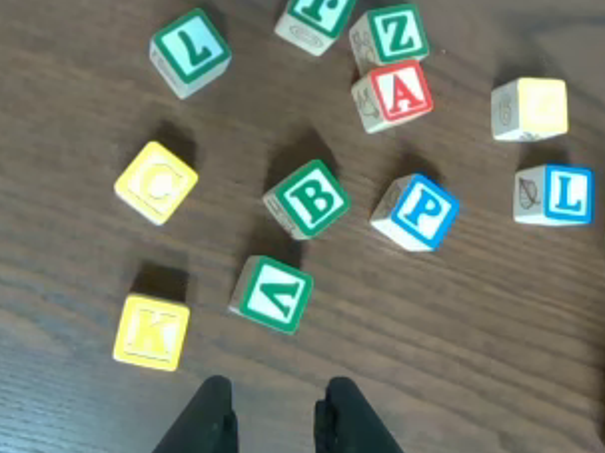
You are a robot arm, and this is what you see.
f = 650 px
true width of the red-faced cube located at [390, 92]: 0.037 m
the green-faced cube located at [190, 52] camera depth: 0.321 m
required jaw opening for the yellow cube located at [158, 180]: 0.029 m
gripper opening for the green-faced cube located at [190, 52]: 0.035 m
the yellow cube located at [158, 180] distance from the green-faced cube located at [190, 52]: 0.065 m
